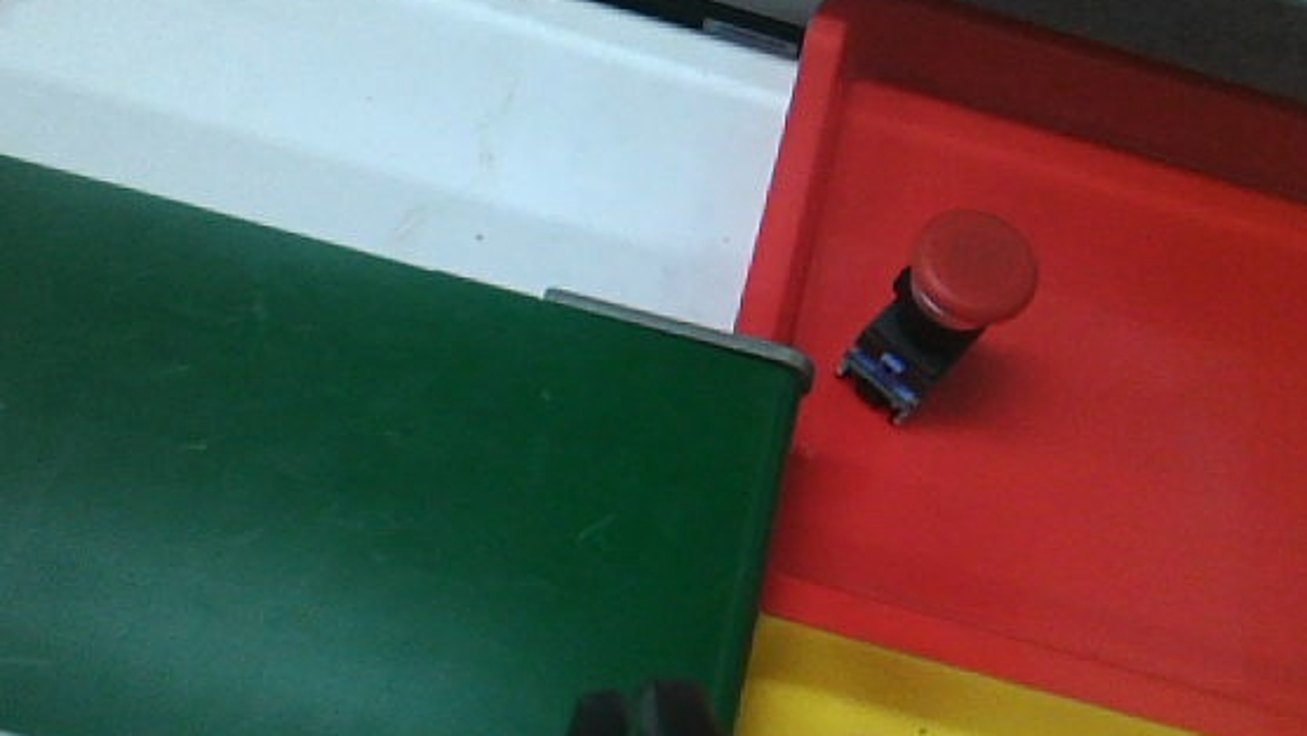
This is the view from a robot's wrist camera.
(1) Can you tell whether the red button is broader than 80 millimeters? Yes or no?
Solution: No.
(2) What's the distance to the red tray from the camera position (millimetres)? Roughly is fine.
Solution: Around 397 millimeters.
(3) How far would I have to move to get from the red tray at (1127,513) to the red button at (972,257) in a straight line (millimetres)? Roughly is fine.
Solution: Around 120 millimeters.
